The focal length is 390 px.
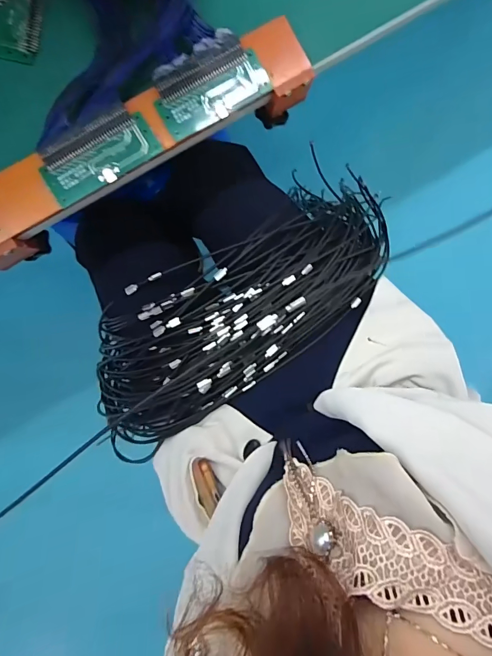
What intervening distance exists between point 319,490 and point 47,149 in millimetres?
327

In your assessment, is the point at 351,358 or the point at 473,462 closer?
the point at 473,462

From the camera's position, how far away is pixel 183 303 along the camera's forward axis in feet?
1.493

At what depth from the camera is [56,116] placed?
1.004ft

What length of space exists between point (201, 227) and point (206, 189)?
2.02 inches

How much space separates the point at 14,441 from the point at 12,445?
0.049 feet

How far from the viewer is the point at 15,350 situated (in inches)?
57.14

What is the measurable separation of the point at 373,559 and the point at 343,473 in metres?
0.046

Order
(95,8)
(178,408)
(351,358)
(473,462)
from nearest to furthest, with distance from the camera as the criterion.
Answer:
1. (473,462)
2. (95,8)
3. (351,358)
4. (178,408)

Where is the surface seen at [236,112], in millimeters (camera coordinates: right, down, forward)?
(-8, -191, 323)

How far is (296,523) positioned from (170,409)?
259 millimetres

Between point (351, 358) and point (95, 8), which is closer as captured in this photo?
point (95, 8)

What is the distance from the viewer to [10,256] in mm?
340

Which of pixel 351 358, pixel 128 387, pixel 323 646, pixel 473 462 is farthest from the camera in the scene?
pixel 128 387

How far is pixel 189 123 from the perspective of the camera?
0.319 meters

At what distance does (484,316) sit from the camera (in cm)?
58.7

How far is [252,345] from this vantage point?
1.482 ft

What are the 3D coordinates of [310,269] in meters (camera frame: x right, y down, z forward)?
(0.078, -0.073, 0.460)

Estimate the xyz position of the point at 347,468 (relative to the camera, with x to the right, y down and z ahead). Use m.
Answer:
(0.061, 0.081, 0.240)

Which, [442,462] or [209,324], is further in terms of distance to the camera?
[209,324]

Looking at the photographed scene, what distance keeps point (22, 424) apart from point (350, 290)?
1510mm

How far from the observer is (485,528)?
0.185 m

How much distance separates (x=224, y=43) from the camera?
30.3 centimetres
